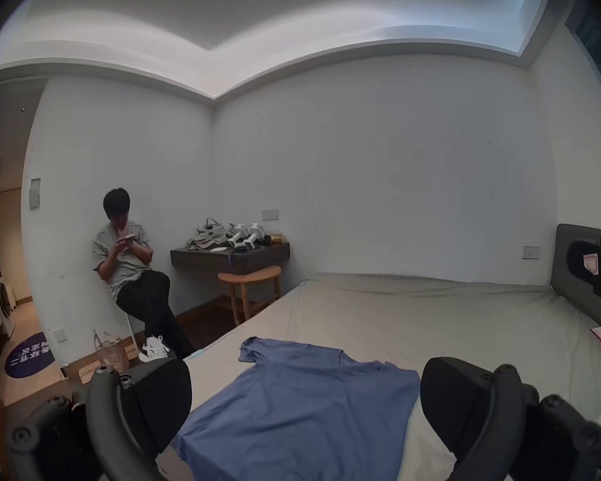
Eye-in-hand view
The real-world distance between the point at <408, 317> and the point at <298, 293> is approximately 67.3 centimetres.
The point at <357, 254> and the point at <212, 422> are 141.2 centimetres apart.
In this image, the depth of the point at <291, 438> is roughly 33.1 centimetres.
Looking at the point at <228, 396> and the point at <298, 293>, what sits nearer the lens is the point at <228, 396>.
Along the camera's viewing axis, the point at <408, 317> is 85.4 centimetres out.
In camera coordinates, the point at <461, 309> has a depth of 83.8 centimetres.
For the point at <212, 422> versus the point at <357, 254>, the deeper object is the point at <357, 254>.
